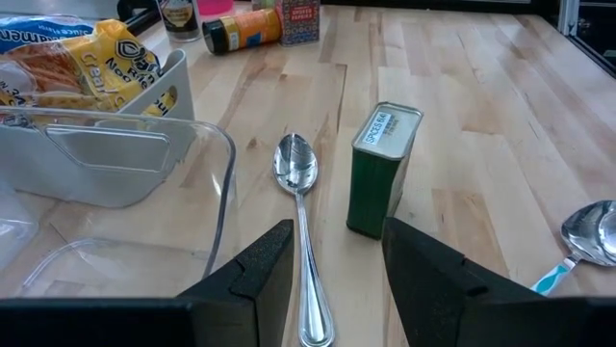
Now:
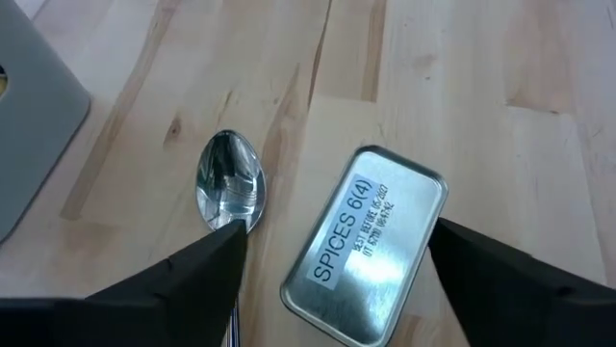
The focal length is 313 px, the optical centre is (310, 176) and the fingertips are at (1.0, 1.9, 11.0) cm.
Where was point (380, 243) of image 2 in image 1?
[395, 131]
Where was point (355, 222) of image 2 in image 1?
[382, 125]
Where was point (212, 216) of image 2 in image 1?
[284, 173]
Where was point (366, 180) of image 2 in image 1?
[384, 113]
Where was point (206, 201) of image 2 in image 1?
[281, 162]
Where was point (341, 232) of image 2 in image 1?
[376, 128]
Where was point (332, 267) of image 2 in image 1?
[374, 138]
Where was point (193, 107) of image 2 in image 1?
[264, 133]
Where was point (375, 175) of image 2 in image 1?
[388, 112]
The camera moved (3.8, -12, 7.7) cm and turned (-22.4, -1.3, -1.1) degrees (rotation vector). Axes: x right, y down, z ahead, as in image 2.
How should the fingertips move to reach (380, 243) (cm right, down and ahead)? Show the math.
Match in image 1: (395, 131)
Lens distortion: small
With the camera's turn undone = (395, 131) rotated by (22.4, 1.3, 1.1) degrees = (418, -8)
Shift in y = -8 - 243 = -251 px
Pixels from centre = -8 - 176 = -184 px
Depth = (focal length * move down - pixels from centre * move ahead) / shift = (313 * (-12) - (-184) * 7.7) / (-251) = (-3756 - (-1416.8)) / (-251) = -2339.2 / (-251) = 9.3 cm
Right of the camera = (x - centre x) * depth / focal length = (380 - 310) * 9.3 / 313 = 2.1 cm
Down from the camera = (y - centre y) * depth / focal length = (243 - 176) * 9.3 / 313 = 2.0 cm
From the fingertips = (right, down, depth) - fingertips = (2.1, 2.0, 9.3) - (1.0, 1.9, 11.0) = (1.1, 0.1, -1.7) cm
Between the fingers? yes
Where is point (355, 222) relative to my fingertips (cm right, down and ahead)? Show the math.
Match in image 1: (382, 125)
Lens distortion: small
With the camera's turn undone = (382, 125) rotated by (22.4, 1.3, 1.1) degrees = (404, -16)
Shift in y = -16 - 222 = -238 px
Pixels from centre = -16 - 176 = -192 px
Depth = (focal length * move down - pixels from centre * move ahead) / shift = (313 * (-12) - (-192) * 7.7) / (-238) = (-3756 - (-1478.4)) / (-238) = -2277.6 / (-238) = 9.6 cm
Right of the camera = (x - centre x) * depth / focal length = (355 - 310) * 9.6 / 313 = 1.4 cm
Down from the camera = (y - centre y) * depth / focal length = (222 - 176) * 9.6 / 313 = 1.4 cm
From the fingertips = (right, down, depth) - fingertips = (1.4, 1.4, 9.6) - (1.0, 1.9, 11.0) = (0.4, -0.5, -1.4) cm
Between the fingers? yes
